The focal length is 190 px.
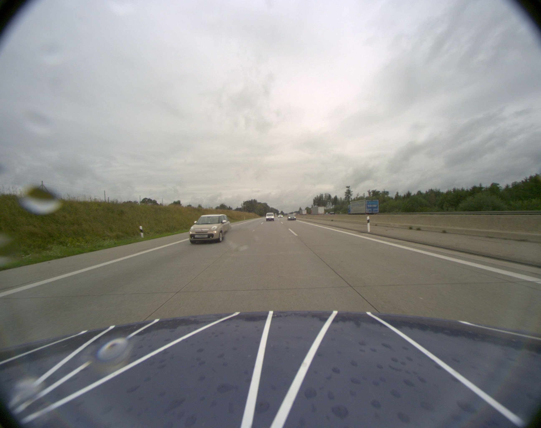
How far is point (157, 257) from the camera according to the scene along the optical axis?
26.5ft

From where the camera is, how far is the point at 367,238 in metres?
11.0

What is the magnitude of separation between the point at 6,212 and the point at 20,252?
146 inches

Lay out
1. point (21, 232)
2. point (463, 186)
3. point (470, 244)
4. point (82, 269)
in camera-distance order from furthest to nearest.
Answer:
point (463, 186)
point (21, 232)
point (470, 244)
point (82, 269)

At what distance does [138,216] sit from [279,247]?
1852cm

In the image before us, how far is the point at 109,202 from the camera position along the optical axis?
19509 millimetres

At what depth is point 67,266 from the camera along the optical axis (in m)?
7.04

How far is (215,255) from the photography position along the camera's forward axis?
797 centimetres

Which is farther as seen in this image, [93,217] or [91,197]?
[91,197]

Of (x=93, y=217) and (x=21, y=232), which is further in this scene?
(x=93, y=217)

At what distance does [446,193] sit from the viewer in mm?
59386

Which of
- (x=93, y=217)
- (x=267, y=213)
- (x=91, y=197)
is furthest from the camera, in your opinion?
(x=267, y=213)

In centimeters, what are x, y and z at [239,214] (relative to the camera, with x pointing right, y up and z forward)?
(-1325, 46, 7874)

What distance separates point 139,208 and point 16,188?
10.5 meters

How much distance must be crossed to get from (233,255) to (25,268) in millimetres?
7252

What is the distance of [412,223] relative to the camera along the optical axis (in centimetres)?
1189

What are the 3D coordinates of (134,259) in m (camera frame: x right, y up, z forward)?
(-5.85, -1.83, 8.08)

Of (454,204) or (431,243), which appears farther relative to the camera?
(454,204)

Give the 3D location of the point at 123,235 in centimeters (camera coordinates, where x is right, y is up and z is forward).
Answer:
(-1250, -159, 1602)

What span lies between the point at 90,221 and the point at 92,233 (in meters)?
1.64

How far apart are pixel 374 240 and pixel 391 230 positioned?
12.3 feet

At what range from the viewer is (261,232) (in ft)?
56.6

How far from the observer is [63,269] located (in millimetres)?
6657
